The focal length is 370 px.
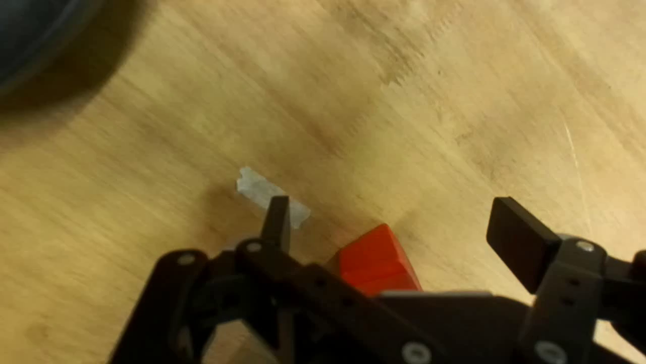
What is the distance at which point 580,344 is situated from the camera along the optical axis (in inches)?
2.84

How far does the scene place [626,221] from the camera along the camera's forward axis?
24.2 cm

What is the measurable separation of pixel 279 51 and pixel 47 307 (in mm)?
160

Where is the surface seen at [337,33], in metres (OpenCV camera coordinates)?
(0.006, -0.073, 0.179)

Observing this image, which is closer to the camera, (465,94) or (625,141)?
(465,94)

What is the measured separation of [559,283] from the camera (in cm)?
9.3

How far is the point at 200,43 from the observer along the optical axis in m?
0.166

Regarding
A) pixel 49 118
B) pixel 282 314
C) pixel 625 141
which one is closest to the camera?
pixel 282 314

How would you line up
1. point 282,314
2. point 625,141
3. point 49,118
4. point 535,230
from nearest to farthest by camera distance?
point 282,314 < point 535,230 < point 49,118 < point 625,141

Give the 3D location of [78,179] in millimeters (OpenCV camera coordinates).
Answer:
(-109, -2, 164)

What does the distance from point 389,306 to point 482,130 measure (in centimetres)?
14.8

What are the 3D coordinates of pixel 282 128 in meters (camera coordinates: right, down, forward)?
(-0.021, -0.027, 0.181)

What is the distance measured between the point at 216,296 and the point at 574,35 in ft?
0.756

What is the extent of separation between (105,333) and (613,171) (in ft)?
0.994

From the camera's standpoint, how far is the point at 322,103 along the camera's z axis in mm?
183

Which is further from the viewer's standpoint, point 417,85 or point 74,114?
point 417,85

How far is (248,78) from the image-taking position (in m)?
0.173

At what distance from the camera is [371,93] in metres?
0.188

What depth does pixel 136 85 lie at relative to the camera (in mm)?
163

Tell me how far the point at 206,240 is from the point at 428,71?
0.142 m

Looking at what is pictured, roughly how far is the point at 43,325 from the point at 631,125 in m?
0.341

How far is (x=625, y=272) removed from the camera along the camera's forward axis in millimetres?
114

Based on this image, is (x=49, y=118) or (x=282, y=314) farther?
(x=49, y=118)
